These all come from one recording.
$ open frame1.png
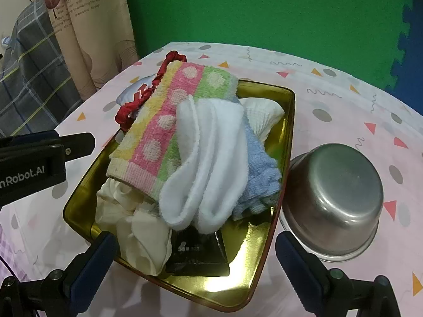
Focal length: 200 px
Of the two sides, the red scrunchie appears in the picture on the left.
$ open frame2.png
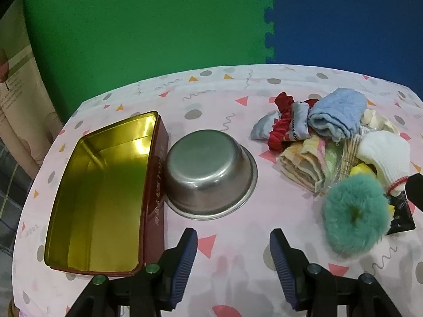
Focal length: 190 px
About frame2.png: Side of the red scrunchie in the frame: right.
